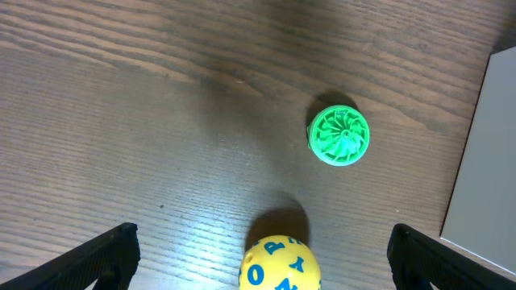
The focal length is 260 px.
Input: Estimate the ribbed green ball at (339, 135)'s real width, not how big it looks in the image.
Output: Maybe 2.1 in.
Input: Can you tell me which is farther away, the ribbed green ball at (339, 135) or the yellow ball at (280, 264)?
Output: The ribbed green ball is further.
